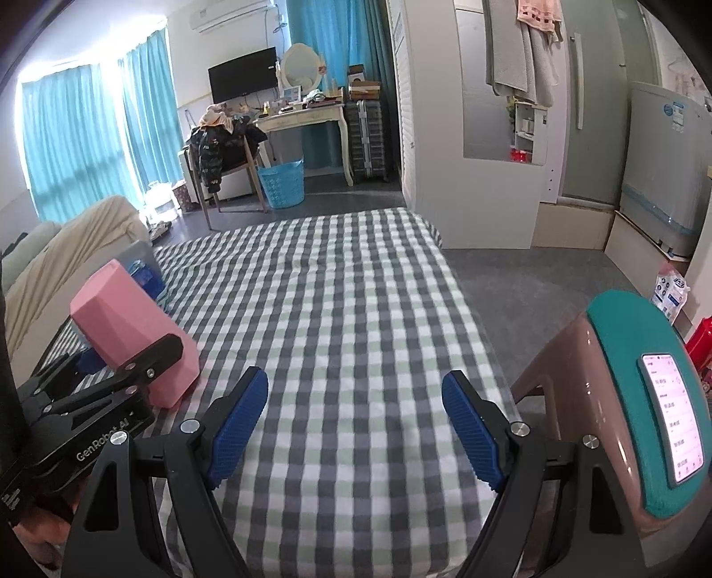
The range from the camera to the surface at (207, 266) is 12 inches.
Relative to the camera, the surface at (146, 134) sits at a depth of 85 inches.
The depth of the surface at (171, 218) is 89 inches.
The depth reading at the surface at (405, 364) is 7 inches.
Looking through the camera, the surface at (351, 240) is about 13 inches away.
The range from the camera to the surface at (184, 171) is 84 inches.
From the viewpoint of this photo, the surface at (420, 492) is 5 inches away.
